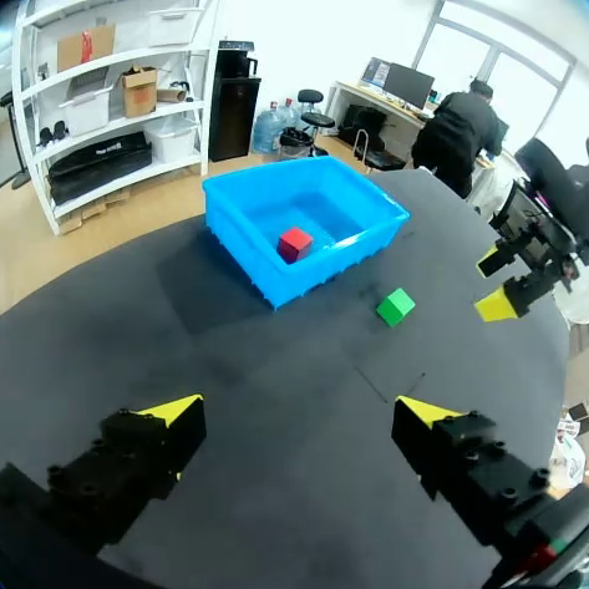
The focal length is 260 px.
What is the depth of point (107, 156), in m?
1.055
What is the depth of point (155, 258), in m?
0.283
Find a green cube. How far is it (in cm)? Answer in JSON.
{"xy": [395, 305], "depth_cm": 28.4}
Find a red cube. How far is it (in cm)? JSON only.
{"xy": [295, 243], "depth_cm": 29.4}
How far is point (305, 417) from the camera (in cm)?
22.3
